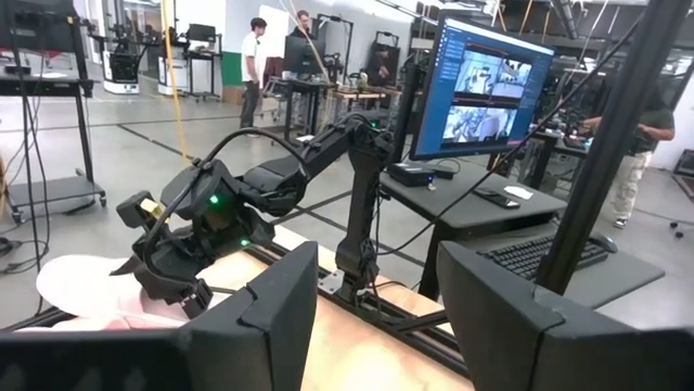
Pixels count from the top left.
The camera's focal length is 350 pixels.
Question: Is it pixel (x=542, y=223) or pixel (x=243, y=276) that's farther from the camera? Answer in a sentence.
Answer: Pixel (x=542, y=223) is further away.

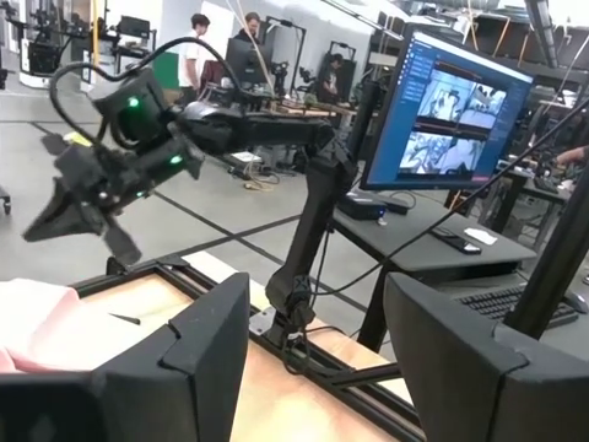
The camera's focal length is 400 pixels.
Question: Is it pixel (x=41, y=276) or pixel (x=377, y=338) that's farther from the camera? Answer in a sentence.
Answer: Pixel (x=41, y=276) is further away.

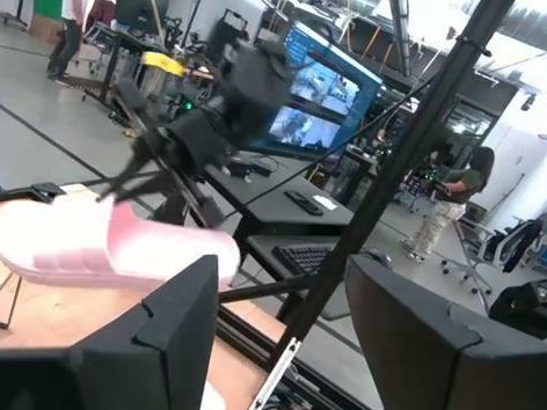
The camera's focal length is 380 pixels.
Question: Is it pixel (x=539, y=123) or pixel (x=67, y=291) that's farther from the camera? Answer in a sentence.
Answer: Pixel (x=539, y=123) is further away.

